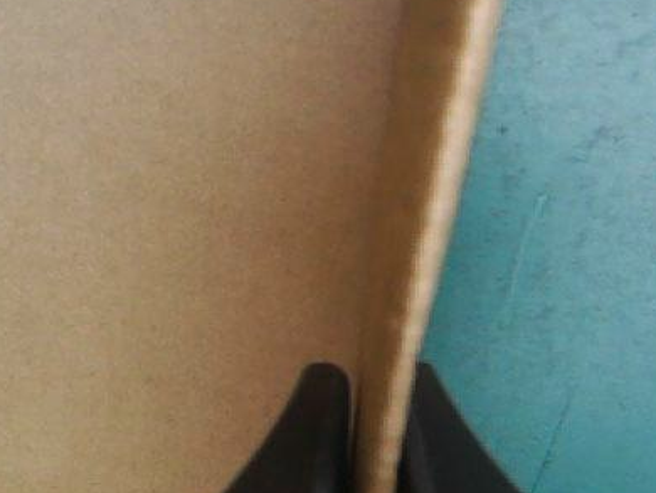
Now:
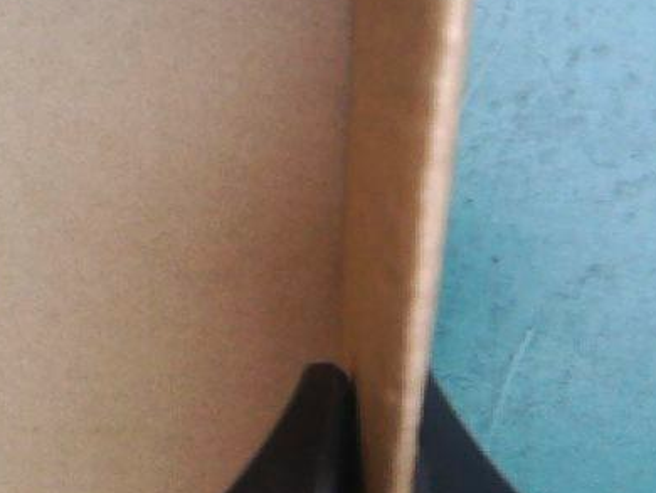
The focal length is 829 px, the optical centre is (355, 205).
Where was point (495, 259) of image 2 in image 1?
[503, 129]
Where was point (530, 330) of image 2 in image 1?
[543, 196]
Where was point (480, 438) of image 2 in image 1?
[501, 303]
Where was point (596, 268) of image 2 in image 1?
[604, 130]
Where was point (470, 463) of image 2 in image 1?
on the gripper
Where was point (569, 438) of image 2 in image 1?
[588, 298]
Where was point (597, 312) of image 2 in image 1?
[608, 173]
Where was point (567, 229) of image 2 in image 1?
[573, 94]
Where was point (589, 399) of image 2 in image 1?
[605, 259]
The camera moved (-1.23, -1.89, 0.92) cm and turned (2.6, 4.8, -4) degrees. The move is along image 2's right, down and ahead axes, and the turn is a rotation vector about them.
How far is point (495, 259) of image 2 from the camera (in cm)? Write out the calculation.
Same point in image 1: (503, 129)
Lens distortion: small
With the camera's turn undone = (503, 129) rotated by (-2.6, -4.8, 4) degrees = (436, 175)
Disparity in y = 175 - 259 = -84 px
Pixels from centre = 175 - 205 = -30 px
Depth = (focal length * move down - pixels from centre * move ahead) / disparity = (829 * (-1.89) - (-30) * 0.92) / (-84) = (-1566.81 - (-27.6)) / (-84) = -1539.21 / (-84) = 18.3 cm
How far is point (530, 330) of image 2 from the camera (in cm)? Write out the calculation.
Same point in image 1: (543, 196)
Lens distortion: small
With the camera's turn undone = (543, 196) rotated by (-2.6, -4.8, 4) degrees = (470, 244)
Disparity in y = 244 - 330 = -86 px
Pixels from centre = 244 - 205 = 39 px
Depth = (focal length * move down - pixels from centre * move ahead) / disparity = (829 * (-1.89) - 39 * 0.92) / (-86) = (-1566.81 - 35.88) / (-86) = -1602.69 / (-86) = 18.6 cm
